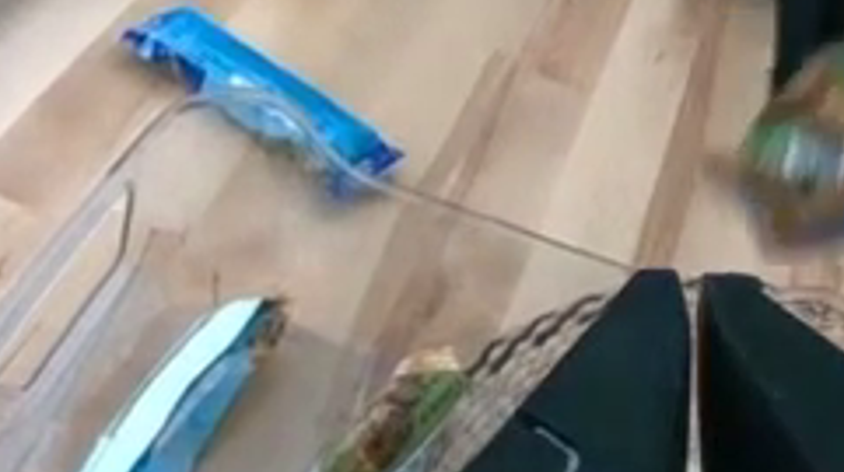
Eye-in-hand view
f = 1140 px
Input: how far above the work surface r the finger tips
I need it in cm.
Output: The drop is 29.8 centimetres.
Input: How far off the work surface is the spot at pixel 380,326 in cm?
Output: Its height is 0.0 centimetres.
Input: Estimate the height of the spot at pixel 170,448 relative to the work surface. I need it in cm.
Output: Its height is 2.2 centimetres.
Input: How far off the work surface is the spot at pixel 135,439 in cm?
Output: It's 3.1 centimetres up.
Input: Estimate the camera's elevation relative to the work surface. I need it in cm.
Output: It's 38.3 centimetres up.
